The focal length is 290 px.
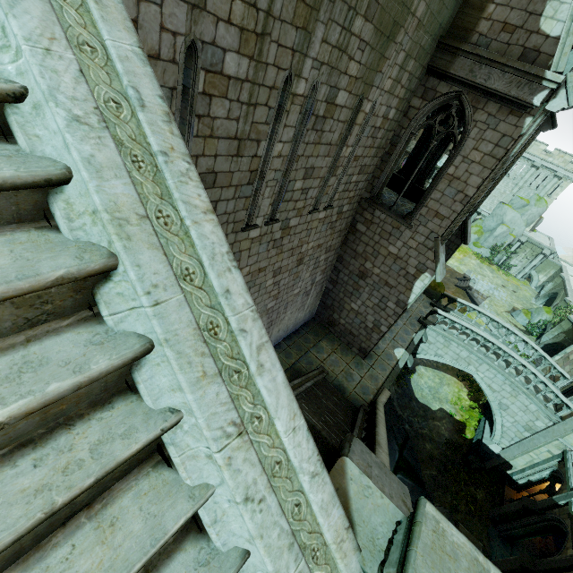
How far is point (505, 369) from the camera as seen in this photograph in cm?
1777

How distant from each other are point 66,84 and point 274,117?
555cm

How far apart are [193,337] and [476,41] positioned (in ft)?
40.8

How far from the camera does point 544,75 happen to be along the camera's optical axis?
26.0 feet

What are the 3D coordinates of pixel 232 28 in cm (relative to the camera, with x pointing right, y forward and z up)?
(-81, 429, 387)

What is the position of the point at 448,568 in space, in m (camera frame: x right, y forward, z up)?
(0.85, 1.51, -1.48)

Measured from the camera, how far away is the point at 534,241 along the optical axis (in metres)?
43.5

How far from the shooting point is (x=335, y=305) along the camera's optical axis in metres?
15.6

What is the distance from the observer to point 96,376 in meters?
1.13

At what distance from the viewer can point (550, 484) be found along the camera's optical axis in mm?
16609

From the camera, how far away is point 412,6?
7.08 m

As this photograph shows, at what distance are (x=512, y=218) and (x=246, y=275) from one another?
5048 cm

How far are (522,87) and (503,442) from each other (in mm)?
20900

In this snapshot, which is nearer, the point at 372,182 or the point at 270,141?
the point at 270,141

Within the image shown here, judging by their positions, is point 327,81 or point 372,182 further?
point 372,182

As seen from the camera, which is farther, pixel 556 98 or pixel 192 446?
pixel 556 98

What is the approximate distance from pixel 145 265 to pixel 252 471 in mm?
1079

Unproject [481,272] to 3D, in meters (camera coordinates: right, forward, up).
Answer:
(29.61, 43.56, 2.11)

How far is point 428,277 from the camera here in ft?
39.5

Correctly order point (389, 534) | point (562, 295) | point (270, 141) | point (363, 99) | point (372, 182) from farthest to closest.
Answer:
point (562, 295)
point (372, 182)
point (363, 99)
point (270, 141)
point (389, 534)

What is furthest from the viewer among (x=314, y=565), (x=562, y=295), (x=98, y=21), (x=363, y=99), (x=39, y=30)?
(x=562, y=295)

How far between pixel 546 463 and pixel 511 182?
4172cm

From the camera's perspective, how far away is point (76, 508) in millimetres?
1127
